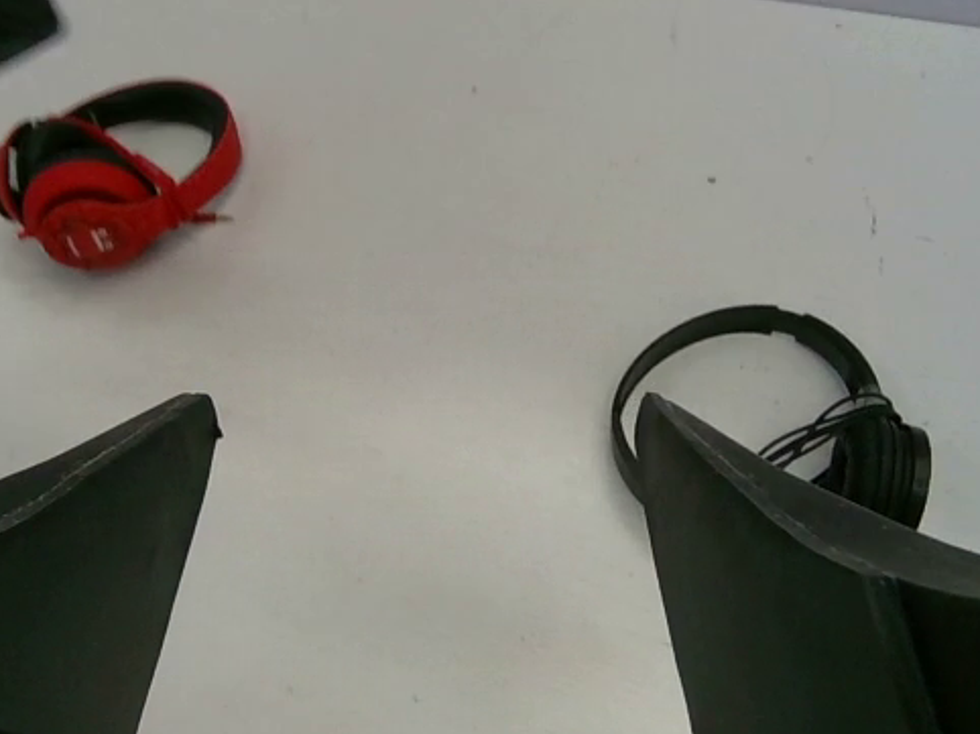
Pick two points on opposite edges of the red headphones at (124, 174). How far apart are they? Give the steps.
Actual span ≈ 17.2 cm
Endpoints: (7, 218), (236, 133)
Span in pixels = √((236 - 7)² + (218 - 133)²) = 244 px
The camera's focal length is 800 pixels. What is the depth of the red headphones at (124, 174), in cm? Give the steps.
Distance from the camera = focal length · actual span / span in pixels = 800 · 17.2 / 244 = 56.4 cm
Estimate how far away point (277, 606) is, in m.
0.445
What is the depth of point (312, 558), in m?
0.458
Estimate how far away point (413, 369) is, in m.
0.519
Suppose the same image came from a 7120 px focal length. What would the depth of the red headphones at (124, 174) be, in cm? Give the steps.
Distance from the camera = focal length · actual span / span in pixels = 7120 · 17.2 / 244 = 501.9 cm
